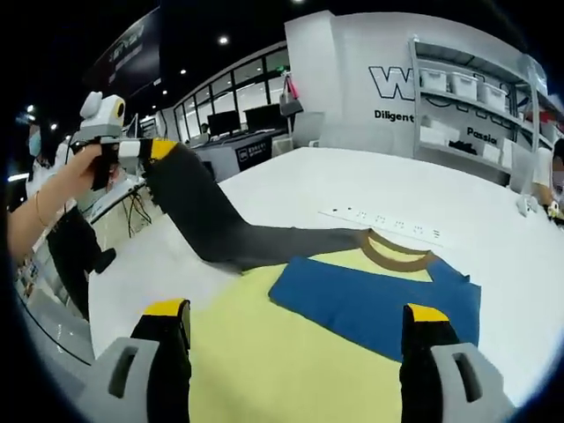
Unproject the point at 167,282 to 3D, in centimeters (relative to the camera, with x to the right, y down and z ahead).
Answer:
(-22.5, 11.1, 26.9)

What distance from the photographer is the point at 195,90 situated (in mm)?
3906

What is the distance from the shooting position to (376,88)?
176.1cm

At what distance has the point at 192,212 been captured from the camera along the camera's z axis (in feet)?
0.830

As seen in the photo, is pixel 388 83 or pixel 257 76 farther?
pixel 257 76

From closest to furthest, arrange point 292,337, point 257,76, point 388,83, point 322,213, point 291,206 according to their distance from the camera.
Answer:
point 292,337 → point 322,213 → point 291,206 → point 388,83 → point 257,76

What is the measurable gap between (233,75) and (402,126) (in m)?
3.820

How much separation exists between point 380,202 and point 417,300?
27.5 centimetres

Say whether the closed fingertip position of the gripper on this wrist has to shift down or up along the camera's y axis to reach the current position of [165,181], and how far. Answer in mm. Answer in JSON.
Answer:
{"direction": "up", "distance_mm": 110}

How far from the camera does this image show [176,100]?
433.5cm

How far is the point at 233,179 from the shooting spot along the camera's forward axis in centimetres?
68.3

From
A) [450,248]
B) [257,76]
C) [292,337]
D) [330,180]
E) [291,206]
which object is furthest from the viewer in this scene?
[257,76]

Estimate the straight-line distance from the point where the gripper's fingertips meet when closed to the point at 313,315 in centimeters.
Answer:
9.7

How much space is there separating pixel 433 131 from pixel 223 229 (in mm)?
1961

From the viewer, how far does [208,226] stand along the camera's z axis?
27.5 cm

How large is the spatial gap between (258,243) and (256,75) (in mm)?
4143

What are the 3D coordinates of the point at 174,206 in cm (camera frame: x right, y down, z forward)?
(-17.8, -2.2, 23.9)

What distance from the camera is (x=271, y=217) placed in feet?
1.350

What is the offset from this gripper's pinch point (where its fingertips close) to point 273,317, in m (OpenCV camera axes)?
(-0.035, 0.065, 0.081)

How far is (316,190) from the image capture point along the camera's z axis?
499mm

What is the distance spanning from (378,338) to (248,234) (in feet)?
0.883

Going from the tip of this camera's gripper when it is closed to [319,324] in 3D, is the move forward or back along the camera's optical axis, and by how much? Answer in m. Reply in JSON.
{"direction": "forward", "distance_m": 0.066}

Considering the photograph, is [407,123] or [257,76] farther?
[257,76]

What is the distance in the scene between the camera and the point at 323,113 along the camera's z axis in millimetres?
1881

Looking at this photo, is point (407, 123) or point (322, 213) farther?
point (407, 123)

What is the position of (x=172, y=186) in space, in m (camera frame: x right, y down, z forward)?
(-0.169, -0.049, 0.219)

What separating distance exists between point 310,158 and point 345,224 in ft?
1.730
